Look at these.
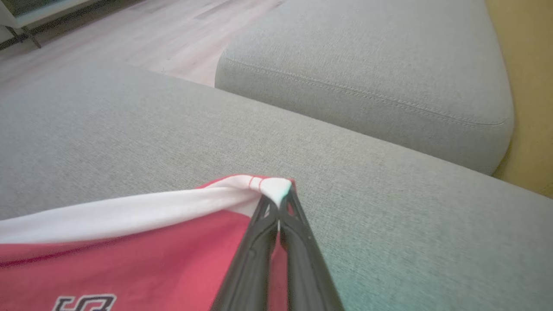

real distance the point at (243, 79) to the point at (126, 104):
0.21 meters
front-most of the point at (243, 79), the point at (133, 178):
the point at (133, 178)
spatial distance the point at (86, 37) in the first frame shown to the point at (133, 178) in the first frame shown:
2.04 meters
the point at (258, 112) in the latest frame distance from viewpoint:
0.26 meters
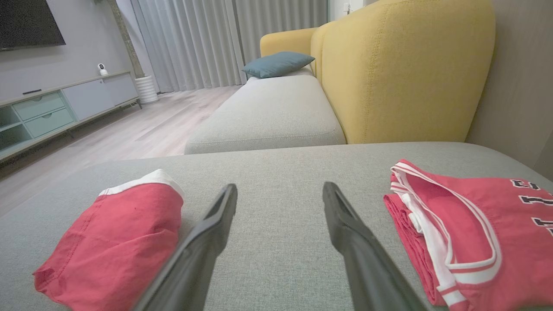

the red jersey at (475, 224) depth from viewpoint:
0.23 meters
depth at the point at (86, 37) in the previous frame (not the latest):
1.46 meters
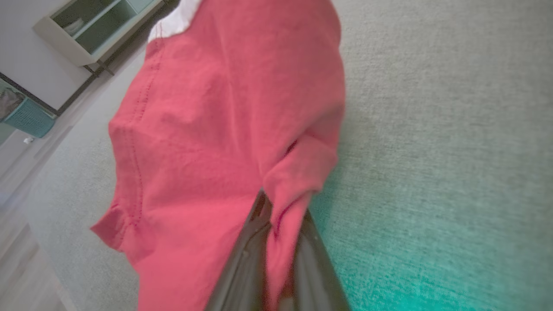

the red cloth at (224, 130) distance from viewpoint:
0.11 meters
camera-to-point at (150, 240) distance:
0.11 meters
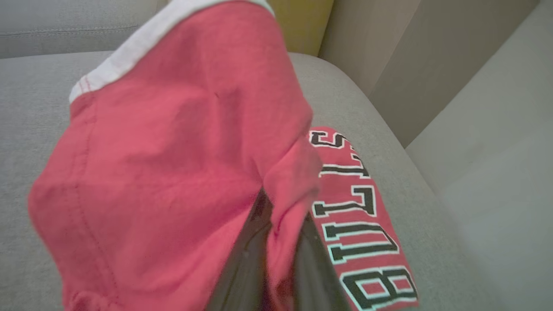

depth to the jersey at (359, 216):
0.16 meters
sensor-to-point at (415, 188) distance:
0.23 meters
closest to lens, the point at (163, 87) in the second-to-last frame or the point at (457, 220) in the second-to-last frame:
the point at (457, 220) in the second-to-last frame
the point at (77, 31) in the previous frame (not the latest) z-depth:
1.49 meters
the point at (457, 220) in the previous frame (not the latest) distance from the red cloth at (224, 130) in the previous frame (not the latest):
0.11 meters
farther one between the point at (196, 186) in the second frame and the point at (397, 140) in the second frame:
the point at (397, 140) in the second frame
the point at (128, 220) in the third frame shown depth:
0.12 meters
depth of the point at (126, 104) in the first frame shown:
0.28 meters
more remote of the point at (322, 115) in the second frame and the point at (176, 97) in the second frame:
the point at (176, 97) in the second frame
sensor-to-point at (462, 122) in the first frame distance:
0.29 meters
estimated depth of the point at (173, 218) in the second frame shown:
0.26 meters
